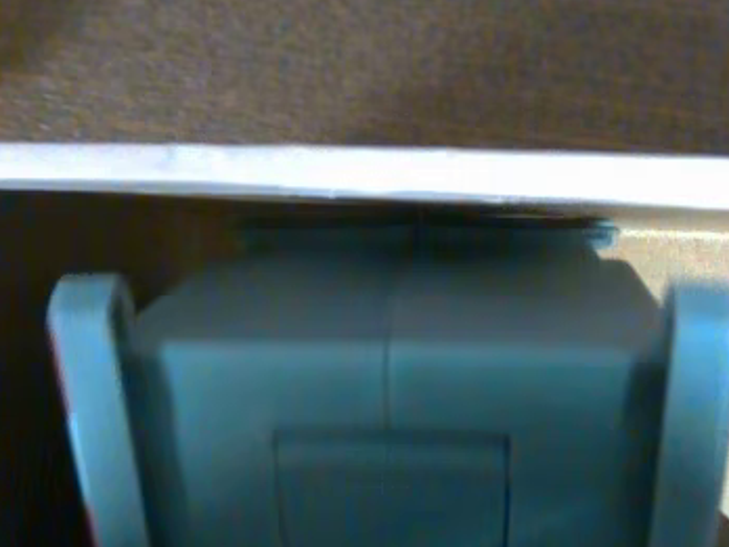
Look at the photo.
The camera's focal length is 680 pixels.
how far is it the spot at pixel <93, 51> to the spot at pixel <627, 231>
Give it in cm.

12.3 centimetres

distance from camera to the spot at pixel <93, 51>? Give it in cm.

15.6 centimetres

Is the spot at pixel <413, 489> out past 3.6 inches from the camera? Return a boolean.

false

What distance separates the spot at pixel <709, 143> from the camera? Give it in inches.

5.2 inches

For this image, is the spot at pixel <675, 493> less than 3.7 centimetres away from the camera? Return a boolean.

false

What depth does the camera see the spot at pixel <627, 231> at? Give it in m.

0.132 metres

